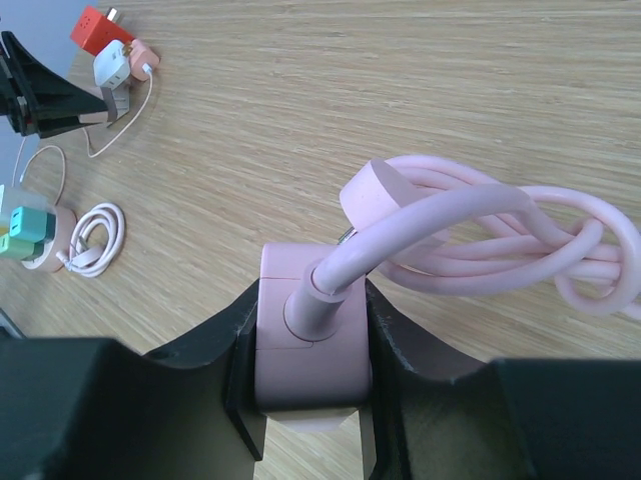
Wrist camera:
**Question:** Relative to the camera, is point (183, 116) farther off than point (587, 161)?
a: No b: Yes
**Answer:** b

**Question:** How far is point (490, 205) from where the picture was taken? A rough figure will do.
**Answer:** 3 inches

**Question:** For the log: distance between point (153, 88) and point (137, 176)?
a: 3 inches b: 4 inches c: 5 inches d: 2 inches
**Answer:** c

